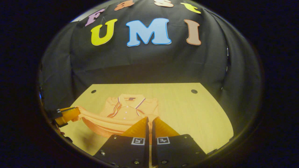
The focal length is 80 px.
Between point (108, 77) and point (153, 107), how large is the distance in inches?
20.89

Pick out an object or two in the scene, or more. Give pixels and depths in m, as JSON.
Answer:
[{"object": "shirt", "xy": [130, 104], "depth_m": 0.399}, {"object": "black cloth booth wall", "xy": [149, 62], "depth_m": 0.564}]

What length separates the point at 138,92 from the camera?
1.682 ft

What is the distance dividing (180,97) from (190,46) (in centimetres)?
46.5

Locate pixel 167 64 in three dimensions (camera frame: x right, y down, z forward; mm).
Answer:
(142, -195, 561)

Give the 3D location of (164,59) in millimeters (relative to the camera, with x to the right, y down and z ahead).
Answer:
(113, -231, 544)

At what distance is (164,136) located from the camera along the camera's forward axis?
74mm

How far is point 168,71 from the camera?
0.588 m

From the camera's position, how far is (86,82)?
0.656 m

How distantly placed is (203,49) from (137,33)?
1.846 ft

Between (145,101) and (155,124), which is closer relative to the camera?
(155,124)

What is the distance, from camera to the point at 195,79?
1.982 ft

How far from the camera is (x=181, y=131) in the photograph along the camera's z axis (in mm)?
244

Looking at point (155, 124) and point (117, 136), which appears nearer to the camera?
point (117, 136)

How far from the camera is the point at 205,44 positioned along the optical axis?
41.3 cm

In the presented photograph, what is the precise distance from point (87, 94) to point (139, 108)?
49.2 cm

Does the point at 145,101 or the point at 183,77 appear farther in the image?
the point at 183,77

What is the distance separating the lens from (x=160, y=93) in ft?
1.634
